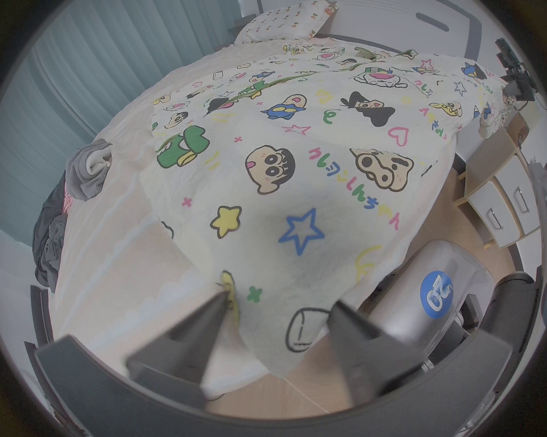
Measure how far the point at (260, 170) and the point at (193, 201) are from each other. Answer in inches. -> About 2.3 inches apart.
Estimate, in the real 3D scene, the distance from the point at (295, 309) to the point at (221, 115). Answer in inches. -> Just about 7.3 inches.
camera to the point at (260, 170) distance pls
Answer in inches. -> That's 4.3 inches.
